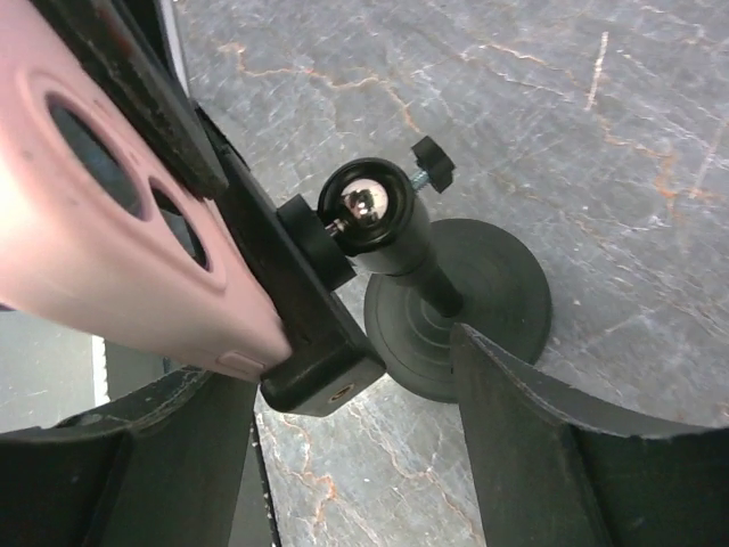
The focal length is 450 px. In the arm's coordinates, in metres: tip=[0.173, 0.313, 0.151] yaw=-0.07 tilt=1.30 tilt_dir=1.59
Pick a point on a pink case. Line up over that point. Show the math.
Pink case: pixel (95, 268)
Going straight down, the gripper lands at: (356, 336)
Offset right in the picture ≈ 0.009 m, after correcting for the viewing angle (in raw pixels, the point is left of the landing spot)
Offset up in the picture ≈ -0.024 m, after correcting for the viewing angle (in raw pixels, the point is above the landing spot)
Picture right, in the arm's axes = (cos(yaw), sin(yaw)) = (cos(-0.07), sin(-0.07)) = (0.998, -0.070)
Picture up, in the arm's axes = (-sin(yaw), cos(yaw)) = (0.070, 0.998)
Move = offset right × picture right + offset up × picture up = 0.009 × (0.998, -0.070) + (-0.024) × (0.070, 0.998) = (0.007, -0.025) m
Target = tip + move = (0.173, 0.313) + (0.007, -0.025) = (0.180, 0.288) m
Length of the move = √(0.007² + (-0.025)²) = 0.026 m
Lined up before moving (within 0.02 m)? 0.026 ≥ 0.02, so no
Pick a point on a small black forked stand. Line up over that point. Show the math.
Small black forked stand: pixel (505, 299)
Going straight down, the gripper lands at: (356, 336)
Offset right in the picture ≈ 0.052 m
Offset up in the picture ≈ 0.053 m
Picture right, in the arm's axes = (cos(yaw), sin(yaw)) = (cos(-0.07), sin(-0.07)) = (0.998, -0.070)
Picture up, in the arm's axes = (-sin(yaw), cos(yaw)) = (0.070, 0.998)
Move = offset right × picture right + offset up × picture up = 0.052 × (0.998, -0.070) + 0.053 × (0.070, 0.998) = (0.056, 0.049) m
Target = tip + move = (0.173, 0.313) + (0.056, 0.049) = (0.229, 0.362) m
Length of the move = √(0.056² + 0.049²) = 0.074 m
Lined up before moving (within 0.02 m)? 0.074 ≥ 0.02, so no
